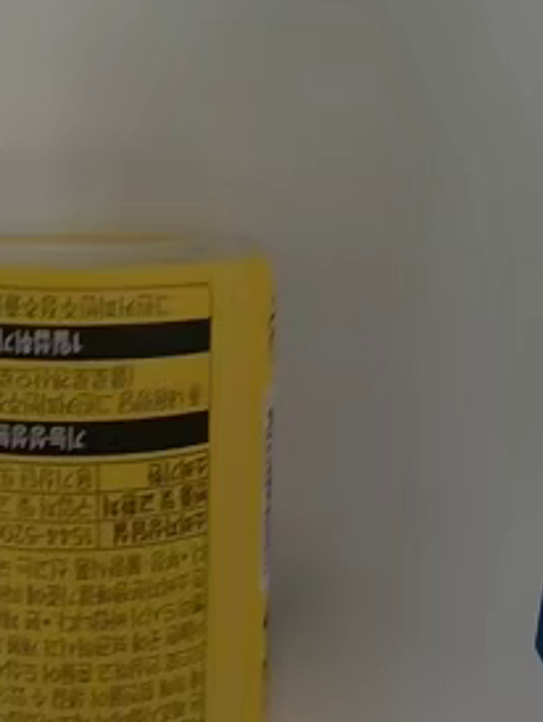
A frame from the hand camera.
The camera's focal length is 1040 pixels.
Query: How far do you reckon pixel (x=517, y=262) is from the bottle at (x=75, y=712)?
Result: 4.0 in
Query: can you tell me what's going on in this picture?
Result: a yellow container with upside-down korean text on its label sits at the left on a plain greyish surface, with a bit of something blue at the right edge.
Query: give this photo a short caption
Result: a yellow container with a korean label on a plain pale surface.
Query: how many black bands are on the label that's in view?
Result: two
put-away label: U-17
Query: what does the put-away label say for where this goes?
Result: U-17
